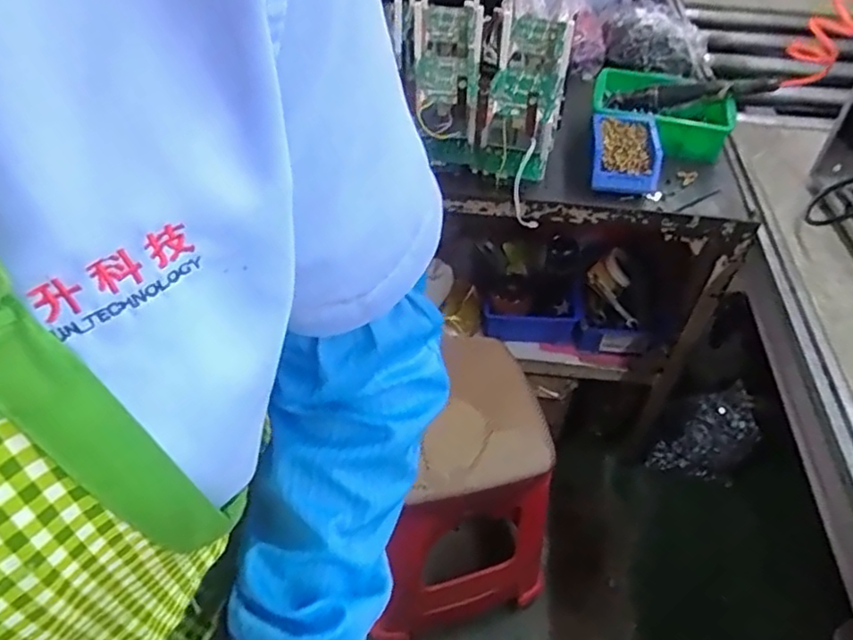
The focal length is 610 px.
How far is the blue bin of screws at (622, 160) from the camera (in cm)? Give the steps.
Edges: (626, 113), (626, 195)
Physical size ≈ 14.1 cm
Apparent size = 195 − 113 = 82 px
Distance = focal length × physical size / apparent size = 610 × 14.1 / 82 = 104.9 cm
